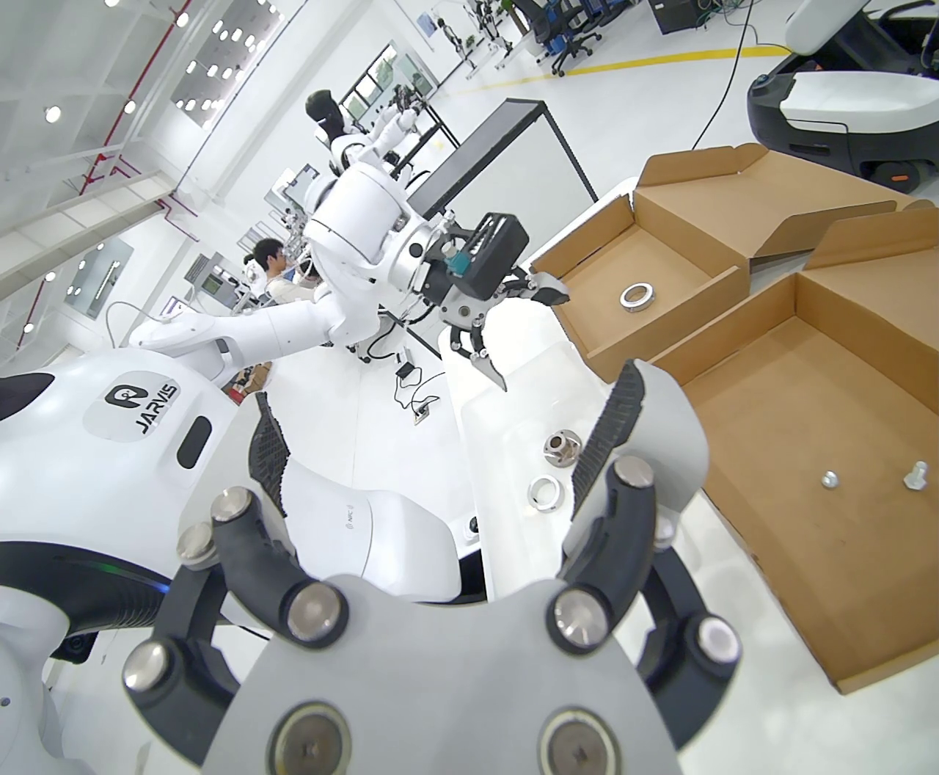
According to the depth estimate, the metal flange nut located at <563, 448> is 48 cm from the camera.
